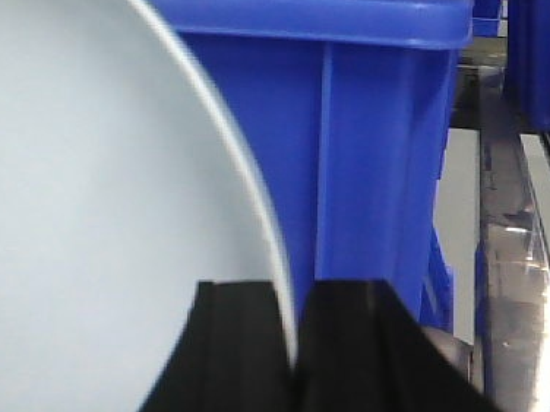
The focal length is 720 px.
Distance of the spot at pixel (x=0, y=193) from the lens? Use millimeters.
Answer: Its depth is about 179 millimeters.
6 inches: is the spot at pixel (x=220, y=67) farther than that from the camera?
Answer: Yep.
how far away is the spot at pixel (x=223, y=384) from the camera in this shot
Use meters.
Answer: Around 0.092 meters.
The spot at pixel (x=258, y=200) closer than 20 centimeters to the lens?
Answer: Yep.
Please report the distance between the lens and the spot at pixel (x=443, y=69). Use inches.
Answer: Its depth is about 11.5 inches.
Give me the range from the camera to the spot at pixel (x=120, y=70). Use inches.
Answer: Estimated at 6.1 inches.
